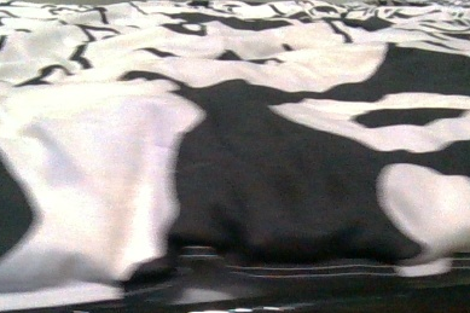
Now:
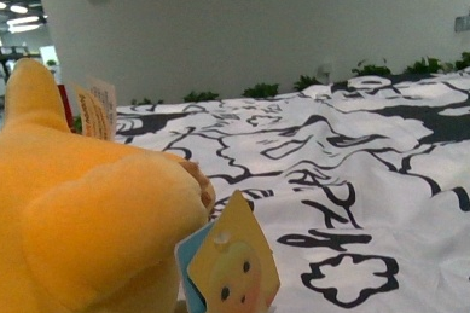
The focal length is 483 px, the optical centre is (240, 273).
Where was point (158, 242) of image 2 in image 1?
out of view
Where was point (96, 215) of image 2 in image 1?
out of view
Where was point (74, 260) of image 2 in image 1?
out of view
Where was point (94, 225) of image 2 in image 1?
out of view
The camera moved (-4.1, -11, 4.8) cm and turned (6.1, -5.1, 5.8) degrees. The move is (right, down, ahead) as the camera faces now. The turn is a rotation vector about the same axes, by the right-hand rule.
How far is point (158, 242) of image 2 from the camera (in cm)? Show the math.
Same point in image 1: out of view, so can't triangulate
Depth by eye ≈ 18.0 cm
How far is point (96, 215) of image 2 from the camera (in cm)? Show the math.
Same point in image 1: out of view, so can't triangulate
Depth by eye ≈ 17.1 cm
